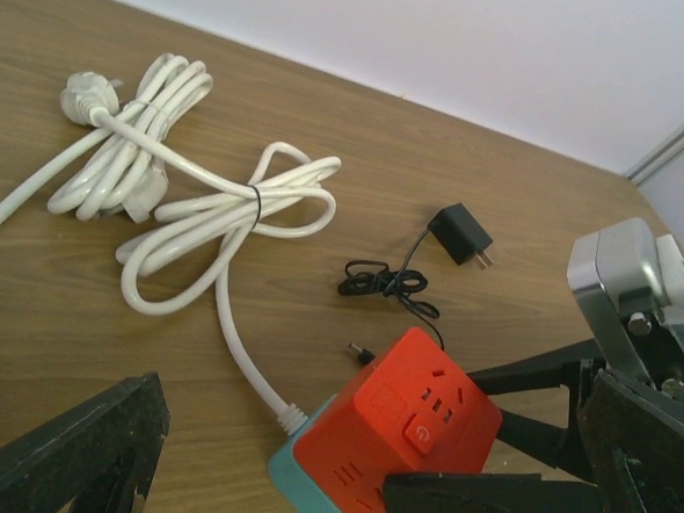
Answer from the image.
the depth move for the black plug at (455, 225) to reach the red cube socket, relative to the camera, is closer
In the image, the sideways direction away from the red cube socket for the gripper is left.
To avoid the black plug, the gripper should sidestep left.
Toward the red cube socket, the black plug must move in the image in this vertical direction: down.
